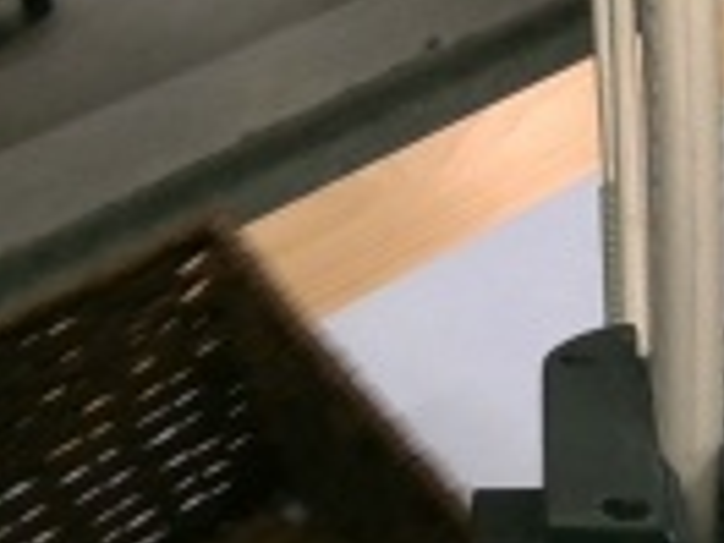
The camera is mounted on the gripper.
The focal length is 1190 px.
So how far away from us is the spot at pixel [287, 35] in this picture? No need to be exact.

Roughly 184 centimeters from the viewpoint.

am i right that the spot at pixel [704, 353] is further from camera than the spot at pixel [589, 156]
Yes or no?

No

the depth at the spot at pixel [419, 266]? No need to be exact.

50 centimeters from the camera.

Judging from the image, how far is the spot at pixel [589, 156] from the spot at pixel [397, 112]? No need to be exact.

Just about 110 centimeters.

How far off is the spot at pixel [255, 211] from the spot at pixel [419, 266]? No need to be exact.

Just about 105 centimeters.

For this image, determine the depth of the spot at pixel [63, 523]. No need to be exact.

38 centimeters or so.

